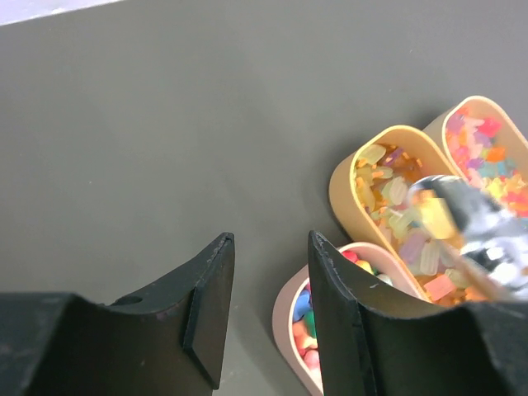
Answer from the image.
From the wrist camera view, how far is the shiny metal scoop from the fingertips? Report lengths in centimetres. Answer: 14.2 cm
